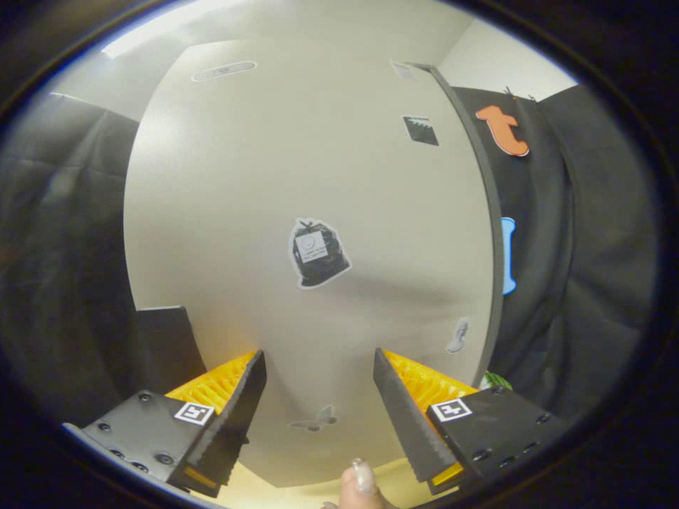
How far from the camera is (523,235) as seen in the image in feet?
1.972

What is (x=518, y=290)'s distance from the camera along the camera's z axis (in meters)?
0.626

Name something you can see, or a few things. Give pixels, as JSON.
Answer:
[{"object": "dark bag-shaped sticker", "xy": [319, 252]}, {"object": "cloth", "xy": [57, 268]}]

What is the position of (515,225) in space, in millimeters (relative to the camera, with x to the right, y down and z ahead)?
(588, -116, 605)

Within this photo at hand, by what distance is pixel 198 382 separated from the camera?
0.084 meters

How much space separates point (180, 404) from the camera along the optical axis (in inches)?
2.25

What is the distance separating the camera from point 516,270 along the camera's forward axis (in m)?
0.621

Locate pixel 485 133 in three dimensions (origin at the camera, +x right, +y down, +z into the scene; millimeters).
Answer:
(519, -488, 581)

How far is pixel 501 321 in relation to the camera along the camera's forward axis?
2.134 ft

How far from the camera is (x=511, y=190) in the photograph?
59.2 cm

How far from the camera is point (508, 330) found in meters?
0.646

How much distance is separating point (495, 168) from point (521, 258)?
1.162 ft

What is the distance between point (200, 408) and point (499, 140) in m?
0.969
